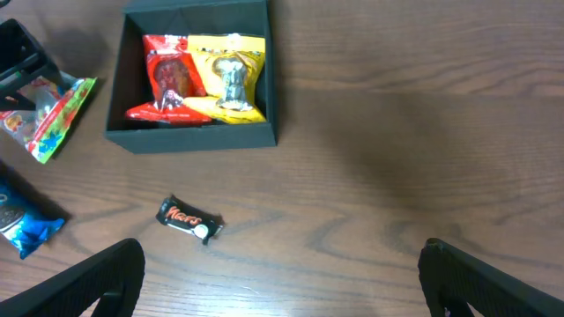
The range from the camera to the Oreo packet at 28,229 is 347 millimeters.
Compared with the jaws, the Oreo packet at 28,229 is off to the left.
